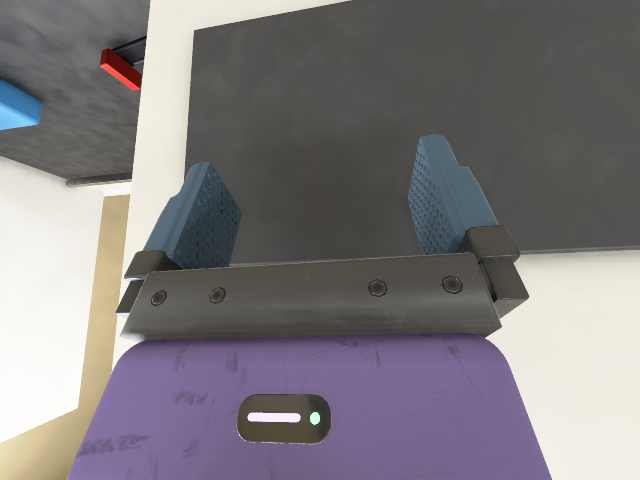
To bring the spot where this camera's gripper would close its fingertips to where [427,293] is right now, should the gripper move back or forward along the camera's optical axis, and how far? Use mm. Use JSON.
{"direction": "back", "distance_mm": 67}

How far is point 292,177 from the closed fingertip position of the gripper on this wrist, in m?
0.07

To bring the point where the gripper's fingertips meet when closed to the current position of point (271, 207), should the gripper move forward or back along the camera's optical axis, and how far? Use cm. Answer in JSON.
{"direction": "forward", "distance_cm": 6.2}

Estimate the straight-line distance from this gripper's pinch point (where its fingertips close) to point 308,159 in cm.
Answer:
7.1

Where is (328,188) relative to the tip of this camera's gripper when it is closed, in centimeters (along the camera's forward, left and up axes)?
(5.7, -0.8, 0.8)

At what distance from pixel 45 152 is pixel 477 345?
1.20m

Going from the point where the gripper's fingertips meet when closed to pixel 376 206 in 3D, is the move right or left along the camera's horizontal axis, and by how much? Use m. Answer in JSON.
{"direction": "right", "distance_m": 0.042}

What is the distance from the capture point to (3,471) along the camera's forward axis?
176.5 centimetres

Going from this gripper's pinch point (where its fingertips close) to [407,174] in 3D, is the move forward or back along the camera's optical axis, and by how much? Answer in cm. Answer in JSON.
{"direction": "forward", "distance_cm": 5.0}

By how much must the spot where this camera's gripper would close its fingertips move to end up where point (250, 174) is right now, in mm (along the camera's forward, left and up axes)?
(69, 53, 21)

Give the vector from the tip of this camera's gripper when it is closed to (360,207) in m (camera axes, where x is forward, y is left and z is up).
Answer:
(0.051, -0.031, -0.007)

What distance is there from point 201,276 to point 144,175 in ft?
0.69

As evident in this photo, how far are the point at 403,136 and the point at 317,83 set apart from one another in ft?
0.27

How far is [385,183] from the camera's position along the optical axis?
179mm

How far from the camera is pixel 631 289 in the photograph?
159 mm

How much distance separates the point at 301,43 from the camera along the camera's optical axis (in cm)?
21.0

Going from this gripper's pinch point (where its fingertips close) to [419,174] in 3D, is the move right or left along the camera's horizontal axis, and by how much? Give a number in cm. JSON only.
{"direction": "right", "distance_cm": 4.5}

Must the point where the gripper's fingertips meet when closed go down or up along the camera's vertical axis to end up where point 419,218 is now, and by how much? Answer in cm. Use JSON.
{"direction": "down", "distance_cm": 2.1}

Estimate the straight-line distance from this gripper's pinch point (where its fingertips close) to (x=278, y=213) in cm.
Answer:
6.8

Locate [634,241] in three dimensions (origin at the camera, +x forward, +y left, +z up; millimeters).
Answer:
(151, -190, -1)
